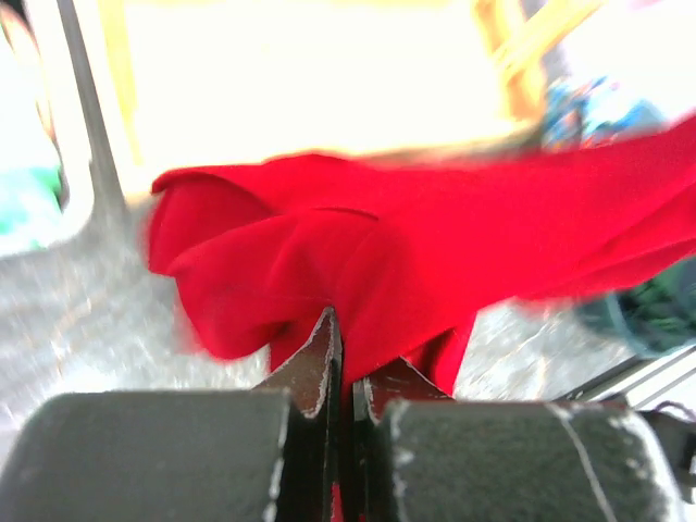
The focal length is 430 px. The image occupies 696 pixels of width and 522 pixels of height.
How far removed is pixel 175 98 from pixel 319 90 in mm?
170

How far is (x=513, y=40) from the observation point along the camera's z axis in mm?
602

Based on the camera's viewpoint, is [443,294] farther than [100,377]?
No

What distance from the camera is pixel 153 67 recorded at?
458 mm

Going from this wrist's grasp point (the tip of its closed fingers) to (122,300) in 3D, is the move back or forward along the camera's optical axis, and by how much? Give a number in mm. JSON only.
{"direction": "forward", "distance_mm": 258}

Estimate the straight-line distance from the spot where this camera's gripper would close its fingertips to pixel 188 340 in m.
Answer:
0.322

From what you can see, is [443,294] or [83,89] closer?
[443,294]

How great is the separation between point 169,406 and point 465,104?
25.81 inches

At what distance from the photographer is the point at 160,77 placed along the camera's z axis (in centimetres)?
45.8

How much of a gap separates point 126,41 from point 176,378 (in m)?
0.359

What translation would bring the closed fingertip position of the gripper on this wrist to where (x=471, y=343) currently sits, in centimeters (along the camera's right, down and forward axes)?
(15.1, 8.4, 39.2)

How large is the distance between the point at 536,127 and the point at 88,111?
55.1 cm

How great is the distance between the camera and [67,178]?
320 mm

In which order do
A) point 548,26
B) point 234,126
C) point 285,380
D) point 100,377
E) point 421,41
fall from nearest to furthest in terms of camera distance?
point 285,380 → point 100,377 → point 234,126 → point 548,26 → point 421,41

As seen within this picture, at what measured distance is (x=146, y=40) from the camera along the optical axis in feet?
1.508

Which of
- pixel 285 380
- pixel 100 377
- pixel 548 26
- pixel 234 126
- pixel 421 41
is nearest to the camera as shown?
pixel 285 380

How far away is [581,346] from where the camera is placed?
0.611 metres

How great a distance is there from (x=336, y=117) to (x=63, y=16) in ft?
0.975

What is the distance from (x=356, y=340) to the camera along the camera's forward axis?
0.106 m

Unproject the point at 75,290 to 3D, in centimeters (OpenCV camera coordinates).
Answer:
(-26.0, 2.6, 39.4)

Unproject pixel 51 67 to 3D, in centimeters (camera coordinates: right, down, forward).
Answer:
(-23.8, -15.3, 33.1)

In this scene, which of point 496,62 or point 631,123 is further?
point 496,62

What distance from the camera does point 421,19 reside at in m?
0.618

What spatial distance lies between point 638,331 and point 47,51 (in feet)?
2.259

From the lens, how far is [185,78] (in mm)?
468

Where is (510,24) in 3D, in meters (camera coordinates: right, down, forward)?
(0.229, -0.349, 0.618)

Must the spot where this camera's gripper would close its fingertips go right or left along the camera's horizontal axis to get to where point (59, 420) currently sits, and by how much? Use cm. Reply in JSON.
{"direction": "left", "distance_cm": 2.2}
